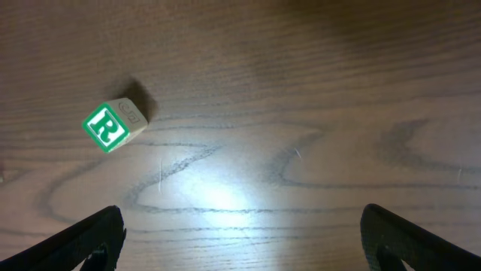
For the fingers to point straight at the cube, how much horizontal and vertical travel is needed? Measure in m. Answer: Left: 0.09 m and up: 0.00 m.
The cube — depth? Measure in m. Answer: About 0.18 m.
